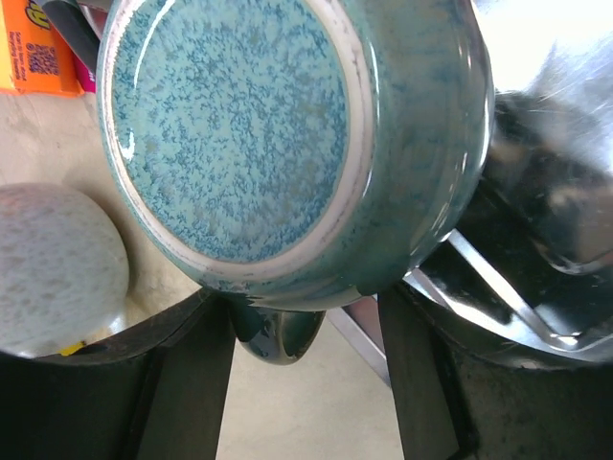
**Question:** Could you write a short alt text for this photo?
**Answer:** Black gripper fingers at a glazed teal ceramic vessel with a speckled base.

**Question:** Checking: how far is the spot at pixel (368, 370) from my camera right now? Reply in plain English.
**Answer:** The camera is 0.186 meters from the spot at pixel (368, 370).

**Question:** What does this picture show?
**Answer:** A dark gripper holds a glazed blue-green ceramic piece, probably a mug, with its speckled round base facing the camera.

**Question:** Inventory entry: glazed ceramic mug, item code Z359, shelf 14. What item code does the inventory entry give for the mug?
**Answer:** The item code is Z359.

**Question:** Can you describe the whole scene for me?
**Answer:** A shiny blue-green ceramic vessel, tipped so its speckled base shows, fills the upper middle of the view, with two black gripper fingers at its lower edge. A pale rounded object sits to the left on a light beige surface, with a bright orange and pink item in the upper left corner. On the right is a shiny silver and dark object with reflective surfaces.

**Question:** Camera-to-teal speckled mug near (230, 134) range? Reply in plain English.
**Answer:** Roughly 0.081 meters from the viewpoint.

